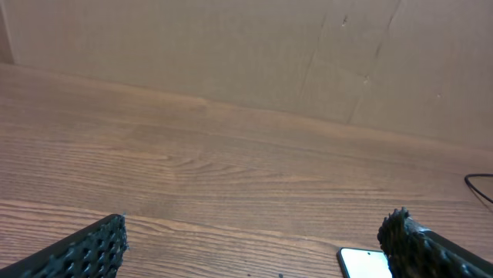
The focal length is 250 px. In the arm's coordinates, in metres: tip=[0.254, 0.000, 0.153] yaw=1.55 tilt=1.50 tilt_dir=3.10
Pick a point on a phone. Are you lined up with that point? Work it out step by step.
Phone: at (363, 263)
Spot straight below the gripper: below the picture
Offset right in the picture ≈ 0.171 m
Offset up in the picture ≈ 0.109 m
Picture right, in the arm's axes = (cos(yaw), sin(yaw)) = (cos(1.55), sin(1.55)) = (0.021, 1.000)
Picture up, in the arm's axes = (-sin(yaw), cos(yaw)) = (-1.000, 0.021)
Move = offset right · picture right + offset up · picture up = 0.171 · (0.021, 1.000) + 0.109 · (-1.000, 0.021) = (-0.105, 0.173) m
Target = tip + move = (0.254, 0.000) + (-0.105, 0.173) = (0.149, 0.173) m
Distance to move = √((-0.105)² + 0.173²) = 0.202 m
Lined up (within 0.02 m)? 0.202 ≥ 0.02, so no
